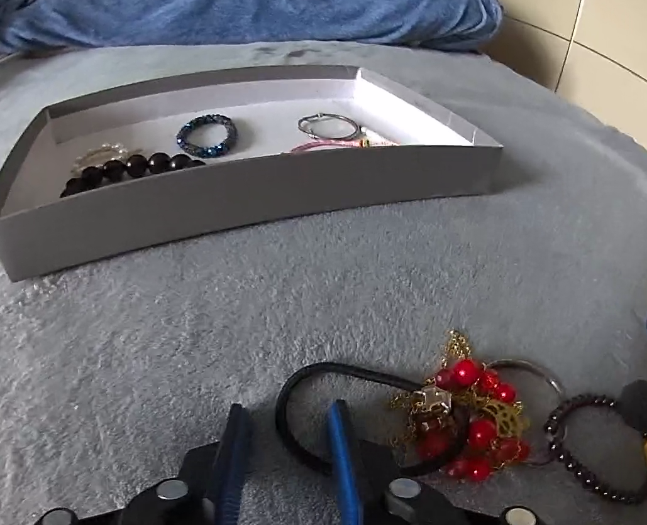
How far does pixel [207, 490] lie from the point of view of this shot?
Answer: about 0.072 meters
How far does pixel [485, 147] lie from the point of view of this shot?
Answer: about 0.219 meters
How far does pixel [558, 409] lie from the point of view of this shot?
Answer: about 0.120 meters
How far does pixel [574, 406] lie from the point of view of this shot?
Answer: about 0.124 meters
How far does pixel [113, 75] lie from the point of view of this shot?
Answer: about 0.429 meters
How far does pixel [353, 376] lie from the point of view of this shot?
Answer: about 0.130 meters
